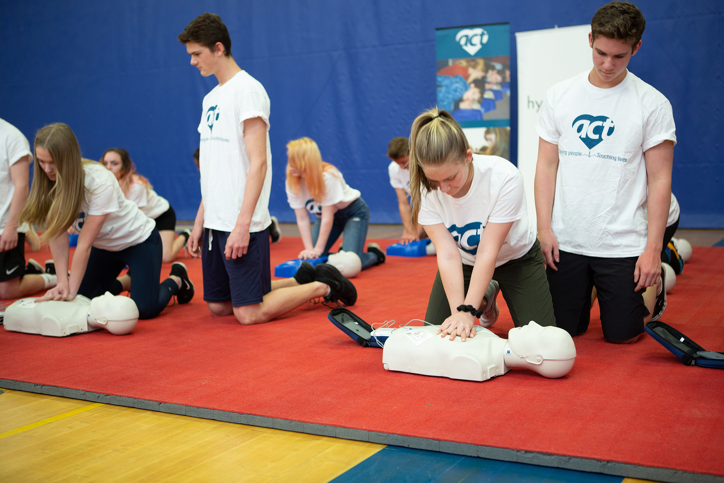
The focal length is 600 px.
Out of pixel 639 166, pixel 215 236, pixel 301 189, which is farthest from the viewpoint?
pixel 301 189

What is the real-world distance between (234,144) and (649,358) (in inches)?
70.9

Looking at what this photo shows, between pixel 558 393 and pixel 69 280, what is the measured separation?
6.76 ft

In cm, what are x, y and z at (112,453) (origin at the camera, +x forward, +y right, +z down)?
(146, -60, 51)

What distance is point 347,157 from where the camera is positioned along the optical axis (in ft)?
24.3

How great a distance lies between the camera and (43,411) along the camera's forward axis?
1.76 metres

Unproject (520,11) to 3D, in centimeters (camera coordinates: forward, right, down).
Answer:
(632, 166, -242)

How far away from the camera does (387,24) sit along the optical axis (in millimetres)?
7004

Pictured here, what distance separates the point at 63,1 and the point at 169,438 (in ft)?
30.6

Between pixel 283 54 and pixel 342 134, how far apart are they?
1.30m

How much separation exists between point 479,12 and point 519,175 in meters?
5.20

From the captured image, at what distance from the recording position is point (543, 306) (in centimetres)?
212

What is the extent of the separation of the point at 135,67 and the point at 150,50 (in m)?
0.36

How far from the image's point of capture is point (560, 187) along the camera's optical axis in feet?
7.55

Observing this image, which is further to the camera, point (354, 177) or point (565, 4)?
point (354, 177)

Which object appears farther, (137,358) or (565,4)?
(565,4)

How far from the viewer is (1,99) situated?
31.6ft

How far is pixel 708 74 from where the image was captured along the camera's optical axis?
5.65 metres

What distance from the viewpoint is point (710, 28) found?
5.57m

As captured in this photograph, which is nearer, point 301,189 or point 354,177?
point 301,189

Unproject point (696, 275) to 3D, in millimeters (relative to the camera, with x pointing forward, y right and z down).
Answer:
(3527, 1965, 200)

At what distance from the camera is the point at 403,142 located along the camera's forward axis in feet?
14.6

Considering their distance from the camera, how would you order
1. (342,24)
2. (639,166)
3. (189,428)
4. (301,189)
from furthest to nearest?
(342,24)
(301,189)
(639,166)
(189,428)
